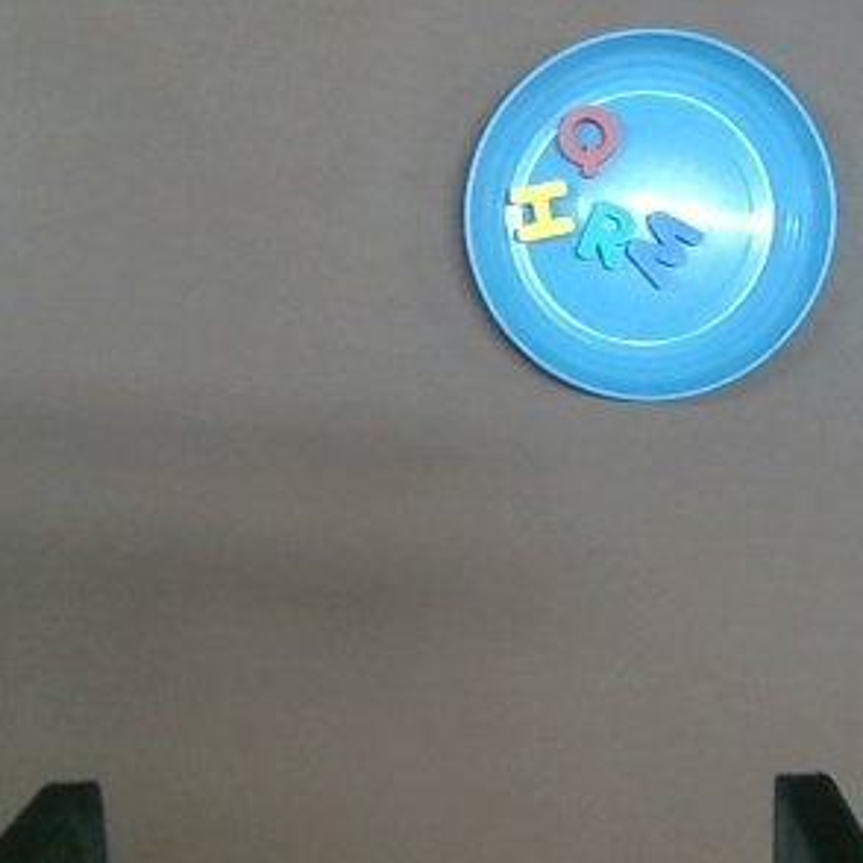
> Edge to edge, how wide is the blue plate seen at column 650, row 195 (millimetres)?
Approximately 197mm
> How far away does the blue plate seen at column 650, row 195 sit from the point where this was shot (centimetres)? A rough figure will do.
Approximately 62cm
